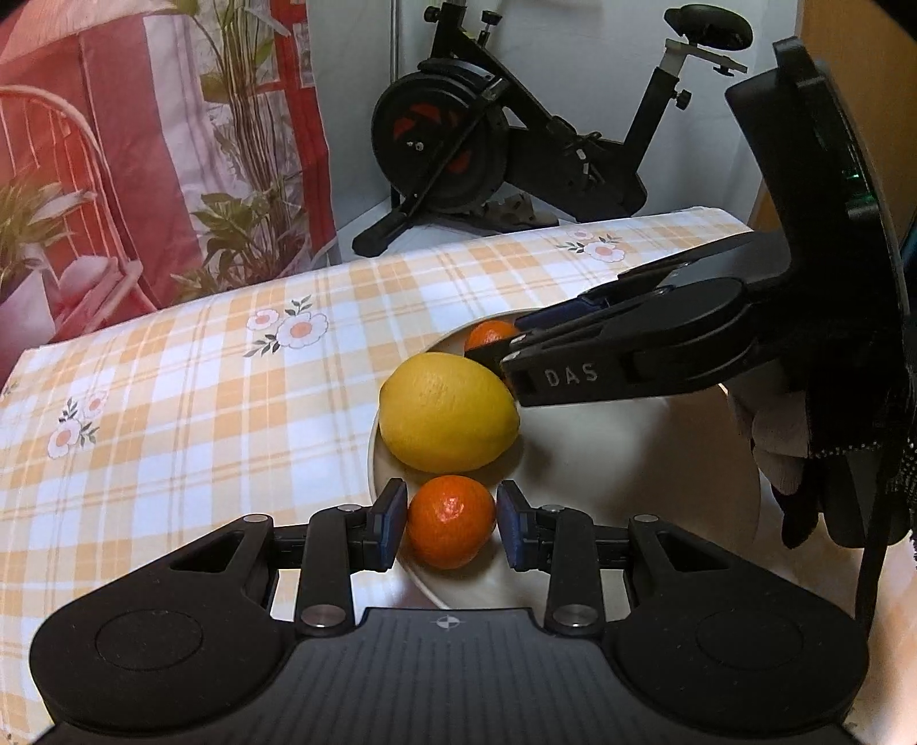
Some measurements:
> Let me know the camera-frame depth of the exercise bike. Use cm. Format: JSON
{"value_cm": 110.1}
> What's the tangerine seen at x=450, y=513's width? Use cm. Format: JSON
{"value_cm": 3.1}
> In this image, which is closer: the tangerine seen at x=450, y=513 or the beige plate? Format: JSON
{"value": "tangerine"}
